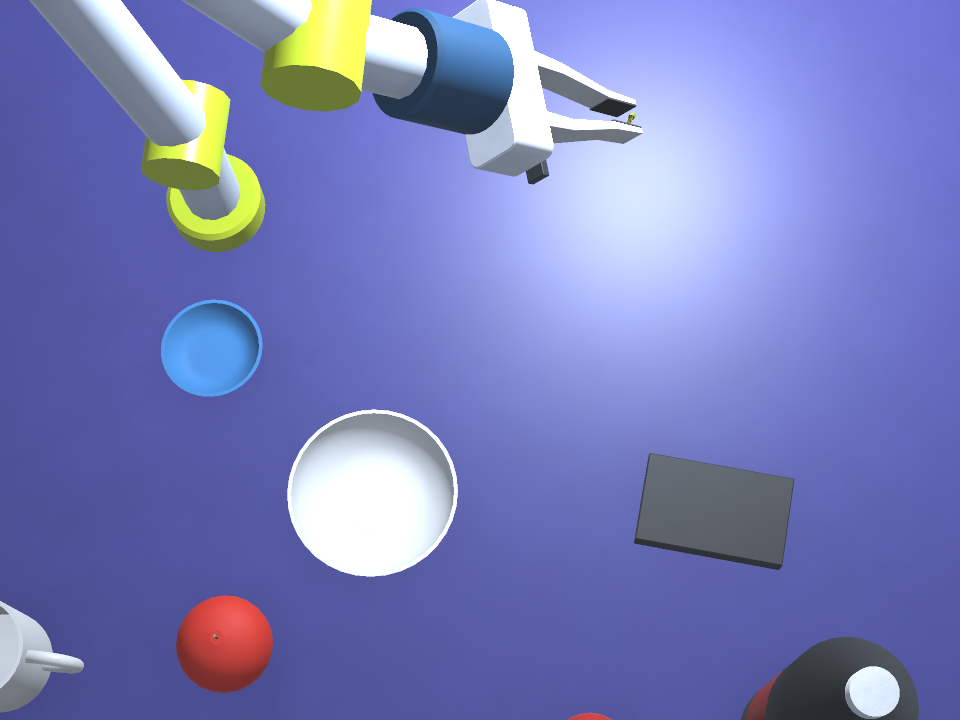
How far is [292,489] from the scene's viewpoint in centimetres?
133.5

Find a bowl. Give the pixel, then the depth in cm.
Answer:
(211, 348), 140.8 cm

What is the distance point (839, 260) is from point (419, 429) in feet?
1.273

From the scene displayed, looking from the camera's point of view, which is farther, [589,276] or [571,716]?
[589,276]

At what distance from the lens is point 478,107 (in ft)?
3.527

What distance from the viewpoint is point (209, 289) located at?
1.429m

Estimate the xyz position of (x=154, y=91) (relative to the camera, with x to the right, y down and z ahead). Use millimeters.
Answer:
(-234, -193, 1201)

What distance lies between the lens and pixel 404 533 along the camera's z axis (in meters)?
1.356

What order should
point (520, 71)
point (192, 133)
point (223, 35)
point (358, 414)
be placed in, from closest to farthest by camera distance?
point (520, 71) → point (192, 133) → point (358, 414) → point (223, 35)

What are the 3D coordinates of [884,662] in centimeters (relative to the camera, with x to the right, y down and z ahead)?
(25.7, 19.2, 106.4)

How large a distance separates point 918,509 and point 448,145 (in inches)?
19.83

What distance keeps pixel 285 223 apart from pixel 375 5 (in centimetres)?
22.3

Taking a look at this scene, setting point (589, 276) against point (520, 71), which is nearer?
point (520, 71)

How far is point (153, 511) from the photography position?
4.500 feet

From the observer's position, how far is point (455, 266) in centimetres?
142.9

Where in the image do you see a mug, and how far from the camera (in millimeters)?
(28,661), 1266 millimeters

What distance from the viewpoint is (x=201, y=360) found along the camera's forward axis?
4.611 ft

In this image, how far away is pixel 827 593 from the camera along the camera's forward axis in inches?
52.64

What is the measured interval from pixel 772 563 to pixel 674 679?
12.0cm
